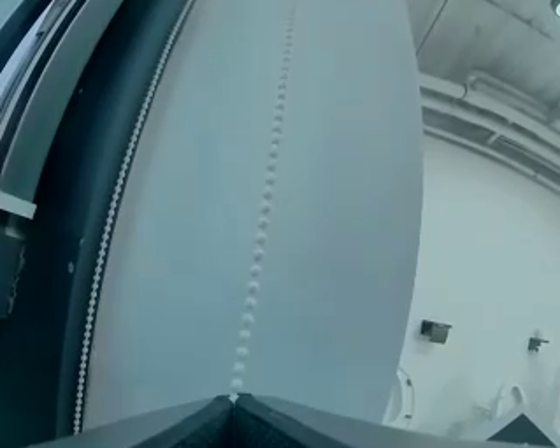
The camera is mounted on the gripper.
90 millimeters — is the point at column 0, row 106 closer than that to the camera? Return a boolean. False
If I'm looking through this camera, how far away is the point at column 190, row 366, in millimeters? About 164 millimeters.
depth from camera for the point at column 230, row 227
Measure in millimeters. About 188 millimeters.
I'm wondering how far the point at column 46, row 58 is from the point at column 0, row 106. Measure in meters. About 0.044 meters.
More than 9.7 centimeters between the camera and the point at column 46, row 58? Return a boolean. True
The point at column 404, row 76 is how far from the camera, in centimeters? About 22.5 centimeters.
